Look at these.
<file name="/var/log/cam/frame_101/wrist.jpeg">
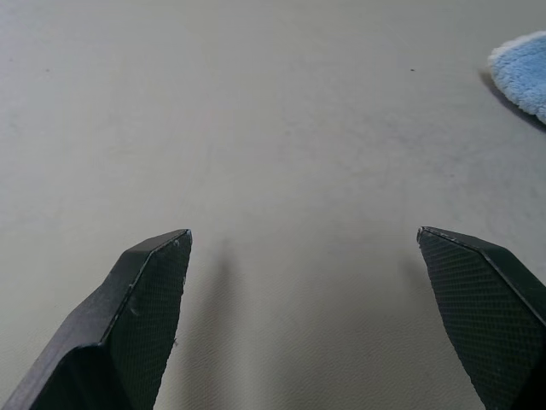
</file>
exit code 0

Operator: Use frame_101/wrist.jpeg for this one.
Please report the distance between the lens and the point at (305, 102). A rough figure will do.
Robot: approximately 203 millimeters
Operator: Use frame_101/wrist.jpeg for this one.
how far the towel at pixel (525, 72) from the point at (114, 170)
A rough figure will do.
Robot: approximately 243 millimeters
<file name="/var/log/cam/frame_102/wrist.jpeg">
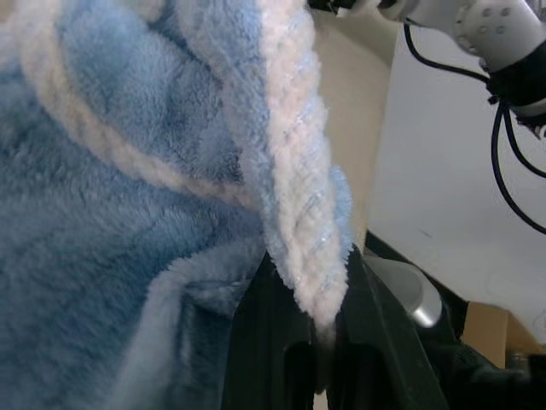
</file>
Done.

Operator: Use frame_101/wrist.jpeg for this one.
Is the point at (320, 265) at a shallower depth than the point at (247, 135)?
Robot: yep
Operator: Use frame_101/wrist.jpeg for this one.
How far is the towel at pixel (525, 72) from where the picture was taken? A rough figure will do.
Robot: approximately 203 millimeters
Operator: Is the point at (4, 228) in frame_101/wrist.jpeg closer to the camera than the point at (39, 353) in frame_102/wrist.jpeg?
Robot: nope
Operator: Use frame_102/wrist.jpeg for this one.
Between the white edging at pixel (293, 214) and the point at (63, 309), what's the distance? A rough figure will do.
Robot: approximately 58 millimeters
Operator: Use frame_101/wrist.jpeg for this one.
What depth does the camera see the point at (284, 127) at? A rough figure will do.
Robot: approximately 188 millimeters
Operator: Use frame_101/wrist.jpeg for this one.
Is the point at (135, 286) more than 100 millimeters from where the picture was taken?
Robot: nope
